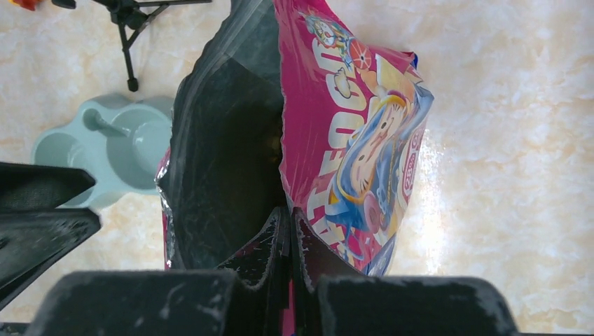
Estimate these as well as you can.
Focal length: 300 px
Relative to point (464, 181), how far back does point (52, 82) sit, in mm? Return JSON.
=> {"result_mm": 106}
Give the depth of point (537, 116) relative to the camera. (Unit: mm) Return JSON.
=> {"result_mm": 386}
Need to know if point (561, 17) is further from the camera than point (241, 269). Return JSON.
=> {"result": true}
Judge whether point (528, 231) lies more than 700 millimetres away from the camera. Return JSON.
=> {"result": false}
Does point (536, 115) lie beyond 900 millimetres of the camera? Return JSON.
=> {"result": false}
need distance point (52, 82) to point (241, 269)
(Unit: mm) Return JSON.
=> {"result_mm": 635}
